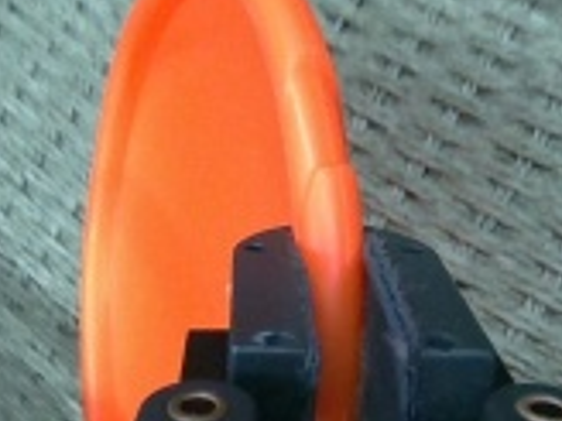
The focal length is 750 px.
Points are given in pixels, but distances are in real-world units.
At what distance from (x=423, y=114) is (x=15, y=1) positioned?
0.572ft

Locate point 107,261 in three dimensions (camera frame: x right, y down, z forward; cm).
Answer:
(-5.2, 1.5, 21.9)

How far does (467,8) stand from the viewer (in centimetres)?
24.5

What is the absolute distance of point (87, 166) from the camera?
10.53 inches

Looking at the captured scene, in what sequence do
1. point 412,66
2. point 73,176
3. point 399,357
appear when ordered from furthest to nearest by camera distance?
point 73,176
point 412,66
point 399,357

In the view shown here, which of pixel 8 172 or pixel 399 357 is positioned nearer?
pixel 399 357

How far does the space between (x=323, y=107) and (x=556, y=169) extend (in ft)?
0.472

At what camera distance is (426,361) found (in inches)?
2.90

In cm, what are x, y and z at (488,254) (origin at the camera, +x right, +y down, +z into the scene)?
(6.0, 1.3, 21.9)

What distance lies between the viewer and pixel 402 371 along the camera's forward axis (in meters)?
0.076

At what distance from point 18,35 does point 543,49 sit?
19.6 cm

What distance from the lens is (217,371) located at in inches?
3.33

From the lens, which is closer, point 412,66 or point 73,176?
point 412,66

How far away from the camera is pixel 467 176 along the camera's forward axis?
228mm

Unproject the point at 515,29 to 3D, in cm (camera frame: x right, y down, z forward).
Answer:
(7.3, -5.7, 23.8)

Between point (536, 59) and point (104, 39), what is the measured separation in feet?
0.509

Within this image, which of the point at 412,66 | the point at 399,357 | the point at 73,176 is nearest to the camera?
the point at 399,357

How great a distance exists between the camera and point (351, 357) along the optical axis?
0.298ft

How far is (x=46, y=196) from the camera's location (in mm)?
268

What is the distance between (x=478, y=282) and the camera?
0.217 m

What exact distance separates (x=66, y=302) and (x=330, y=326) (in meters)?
0.181

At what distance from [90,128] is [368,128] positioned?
0.102m
